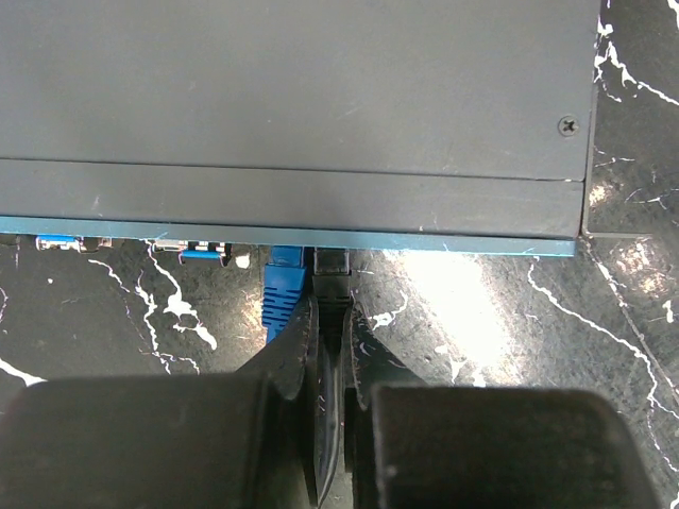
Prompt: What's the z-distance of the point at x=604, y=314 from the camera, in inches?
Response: Around 6.2 inches.

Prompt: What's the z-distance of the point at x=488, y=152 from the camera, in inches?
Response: Around 4.4 inches.

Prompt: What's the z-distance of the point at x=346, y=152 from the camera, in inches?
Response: Around 4.4 inches.

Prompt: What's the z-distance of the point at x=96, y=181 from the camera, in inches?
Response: Around 4.5 inches.

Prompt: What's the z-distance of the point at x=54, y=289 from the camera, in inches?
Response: Around 6.3 inches.

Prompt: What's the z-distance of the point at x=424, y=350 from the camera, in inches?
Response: Around 6.2 inches.

